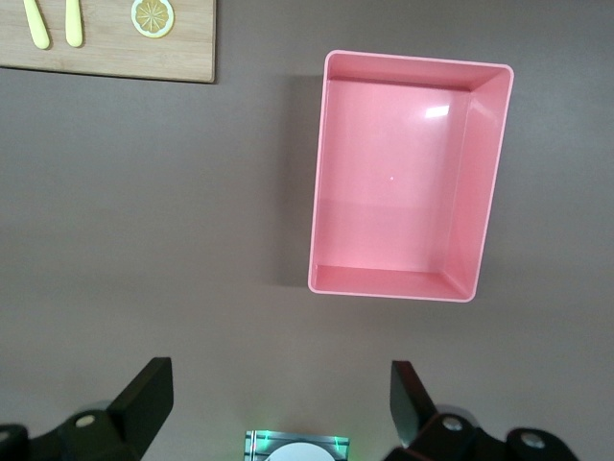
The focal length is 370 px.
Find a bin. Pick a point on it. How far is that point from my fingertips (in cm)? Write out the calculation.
Where the fingertips would meet: pixel (284, 367), depth ≈ 16.4 cm
Bin: pixel (408, 177), depth ≈ 58.3 cm
Ahead = object depth - fingertip depth = 58.3 - 16.4 = 41.9 cm
Right of the fingertips ≈ 16.6 cm
Down from the fingertips ≈ -14.6 cm
Total distance = √(ahead² + right² + down²) = √(41.9² + 16.6² + (-14.6)²) = 47.4 cm
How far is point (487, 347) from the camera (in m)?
0.639
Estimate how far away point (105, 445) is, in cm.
9.4
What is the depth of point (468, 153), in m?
0.554
